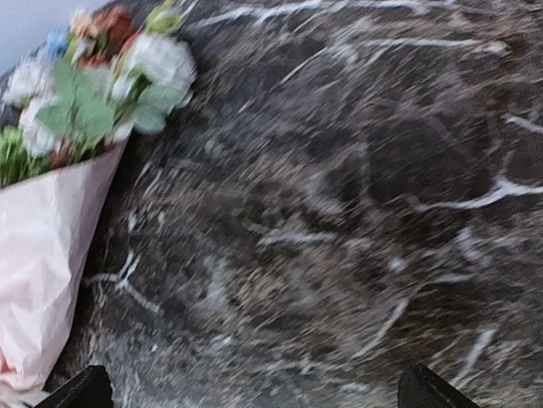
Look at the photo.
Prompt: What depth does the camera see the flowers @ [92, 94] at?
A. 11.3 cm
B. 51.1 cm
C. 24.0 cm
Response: C. 24.0 cm

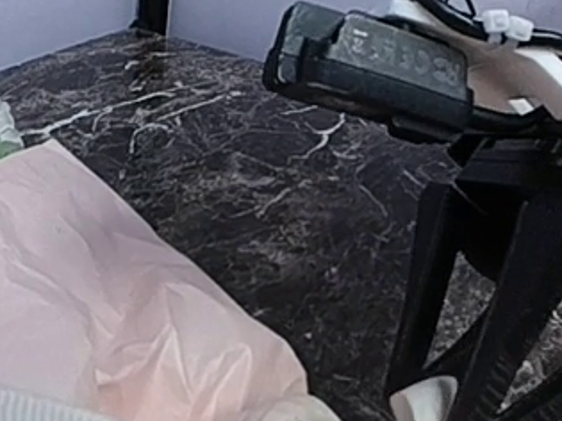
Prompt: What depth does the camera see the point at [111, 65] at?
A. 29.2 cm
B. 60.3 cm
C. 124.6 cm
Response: B. 60.3 cm

